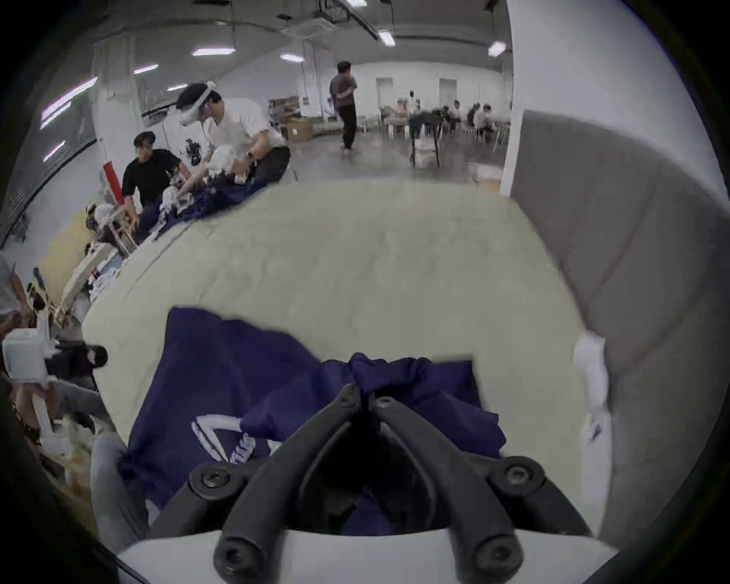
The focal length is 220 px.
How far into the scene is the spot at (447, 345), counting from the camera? It's 30.3 centimetres away.
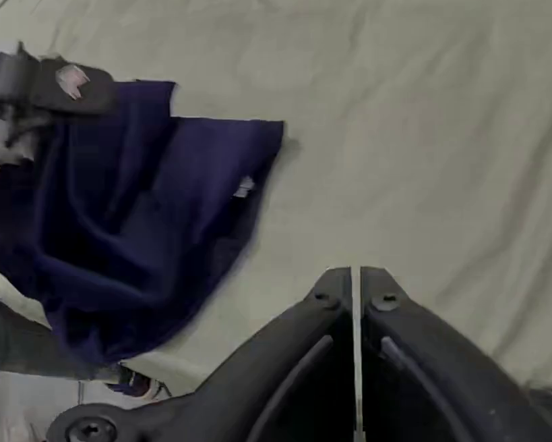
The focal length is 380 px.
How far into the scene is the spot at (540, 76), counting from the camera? It's 27.3 centimetres away.
